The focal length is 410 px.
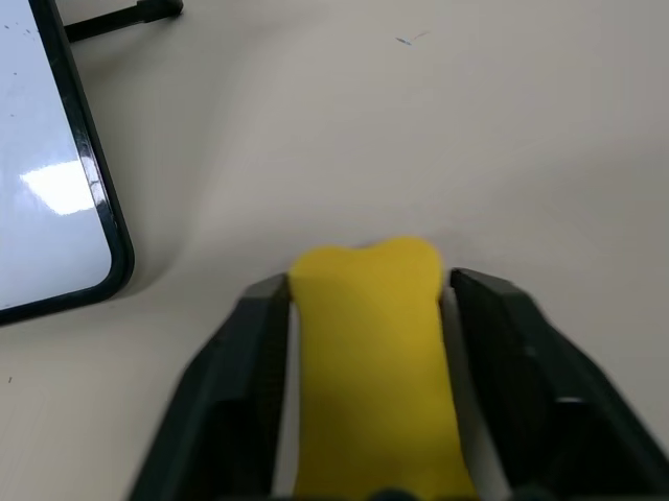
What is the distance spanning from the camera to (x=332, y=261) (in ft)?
0.324

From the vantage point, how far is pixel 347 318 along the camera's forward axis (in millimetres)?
92

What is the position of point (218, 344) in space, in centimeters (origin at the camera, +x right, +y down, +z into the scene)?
(-1.9, 1.6, 7.1)

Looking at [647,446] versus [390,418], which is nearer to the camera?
[647,446]

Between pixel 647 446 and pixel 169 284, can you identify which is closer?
pixel 647 446

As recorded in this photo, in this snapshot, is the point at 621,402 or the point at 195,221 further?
the point at 195,221

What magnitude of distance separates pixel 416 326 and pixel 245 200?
0.223 ft

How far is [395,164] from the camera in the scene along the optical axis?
13.0 cm

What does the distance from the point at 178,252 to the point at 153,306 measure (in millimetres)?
18

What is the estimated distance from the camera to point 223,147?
0.456 feet

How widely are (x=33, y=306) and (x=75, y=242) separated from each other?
2.2 cm

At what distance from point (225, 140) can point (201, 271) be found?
0.159 ft

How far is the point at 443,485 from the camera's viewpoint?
0.077 metres

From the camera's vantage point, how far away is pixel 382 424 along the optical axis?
3.21 inches

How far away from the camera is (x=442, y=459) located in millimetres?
79

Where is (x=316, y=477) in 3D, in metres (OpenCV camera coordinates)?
(-0.003, 0.043, 0.078)

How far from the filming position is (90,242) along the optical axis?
108 millimetres

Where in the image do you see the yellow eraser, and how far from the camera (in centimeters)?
[369,355], 8.8 centimeters
